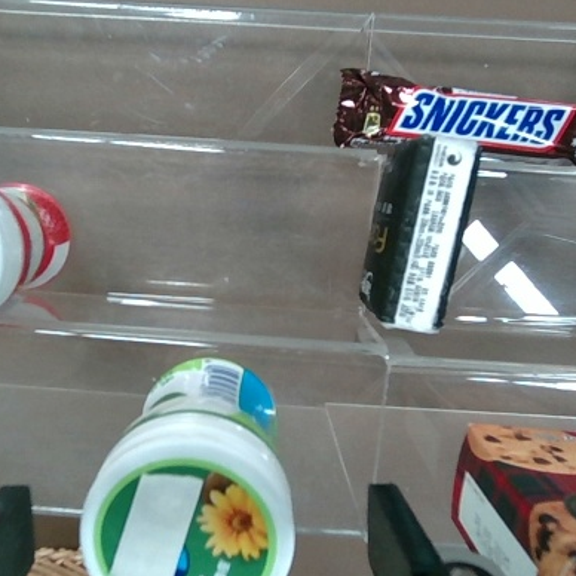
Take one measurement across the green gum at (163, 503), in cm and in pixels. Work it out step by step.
True span ≈ 5.3 cm
Edge pixels: (81, 519), (287, 481)
Span in the image = √((287 − 81)² + (519 − 481)²) = 209 px
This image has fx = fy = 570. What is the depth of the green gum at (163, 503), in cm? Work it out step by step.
Distance = focal length × true span / span in the image = 570 × 5.3 / 209 = 14.5 cm
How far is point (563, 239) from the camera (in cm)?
32.6
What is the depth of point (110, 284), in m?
0.304
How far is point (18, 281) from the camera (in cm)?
21.6
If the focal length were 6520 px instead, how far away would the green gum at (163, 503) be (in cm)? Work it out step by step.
Distance = focal length × true span / span in the image = 6520 × 5.3 / 209 = 165.3 cm
